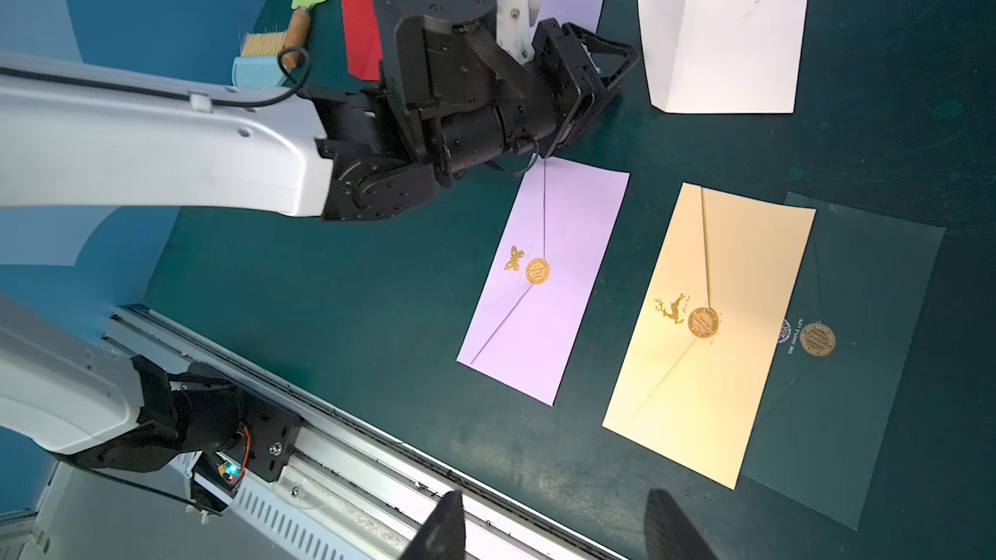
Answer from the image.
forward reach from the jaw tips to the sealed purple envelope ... 296 mm
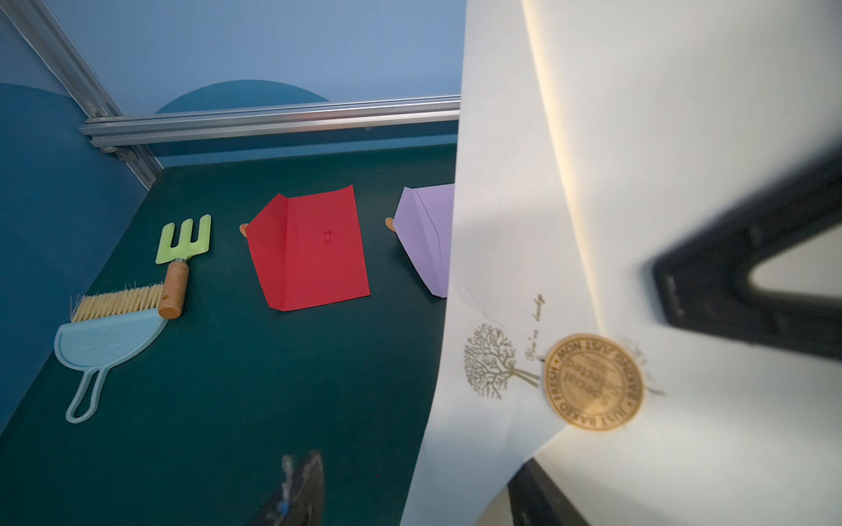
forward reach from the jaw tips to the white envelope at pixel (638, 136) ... 14 mm
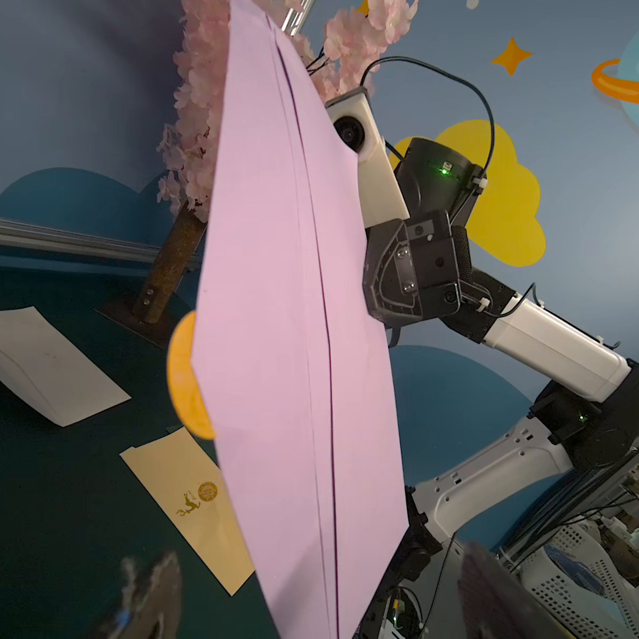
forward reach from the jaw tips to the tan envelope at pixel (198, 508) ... 264 mm
